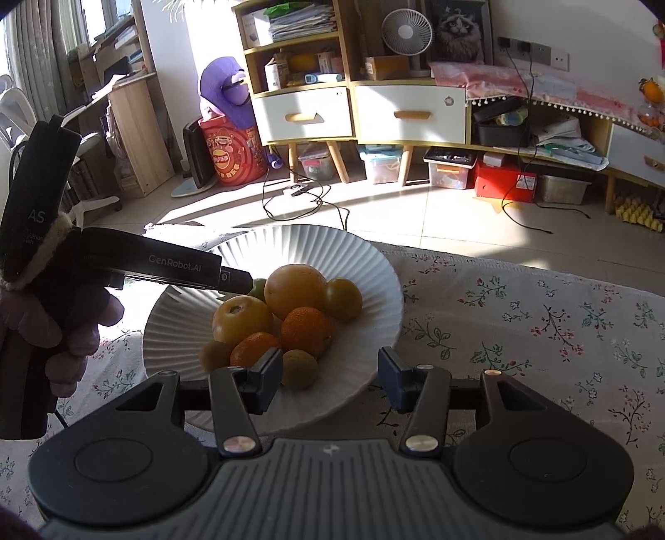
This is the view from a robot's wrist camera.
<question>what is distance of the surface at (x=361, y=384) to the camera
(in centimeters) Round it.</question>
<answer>approximately 17 cm</answer>
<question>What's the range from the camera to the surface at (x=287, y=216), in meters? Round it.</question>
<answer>approximately 1.04 m</answer>
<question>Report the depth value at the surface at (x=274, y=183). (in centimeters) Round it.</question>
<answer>approximately 125 cm</answer>
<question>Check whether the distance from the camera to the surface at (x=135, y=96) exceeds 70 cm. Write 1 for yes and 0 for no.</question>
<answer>1</answer>
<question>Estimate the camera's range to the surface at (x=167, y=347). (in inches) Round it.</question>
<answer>approximately 9 in</answer>
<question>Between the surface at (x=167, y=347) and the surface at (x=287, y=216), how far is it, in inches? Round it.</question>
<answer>approximately 34 in</answer>
